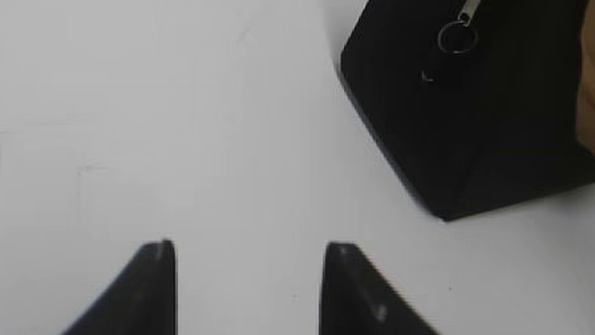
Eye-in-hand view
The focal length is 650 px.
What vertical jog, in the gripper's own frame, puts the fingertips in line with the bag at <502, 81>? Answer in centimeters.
Down: 4.2 cm
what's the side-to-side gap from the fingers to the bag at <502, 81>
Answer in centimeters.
Right: 14.3 cm
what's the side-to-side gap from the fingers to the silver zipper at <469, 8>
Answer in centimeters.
Right: 12.9 cm
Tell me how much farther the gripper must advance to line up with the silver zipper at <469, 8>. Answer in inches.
Approx. 10.7 in
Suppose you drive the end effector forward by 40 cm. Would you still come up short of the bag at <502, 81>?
No
